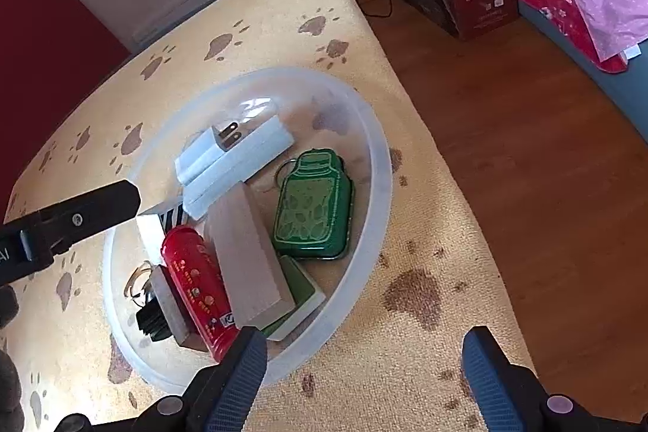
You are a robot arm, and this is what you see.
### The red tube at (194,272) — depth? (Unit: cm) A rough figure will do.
That's 19 cm.

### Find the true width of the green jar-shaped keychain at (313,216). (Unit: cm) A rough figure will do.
Roughly 4 cm.

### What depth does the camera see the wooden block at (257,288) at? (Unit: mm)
Looks like 173 mm.

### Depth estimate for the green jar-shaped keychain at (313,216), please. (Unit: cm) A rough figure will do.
It's roughly 20 cm from the lens.

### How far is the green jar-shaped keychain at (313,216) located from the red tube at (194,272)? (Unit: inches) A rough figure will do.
It comes to 3 in.

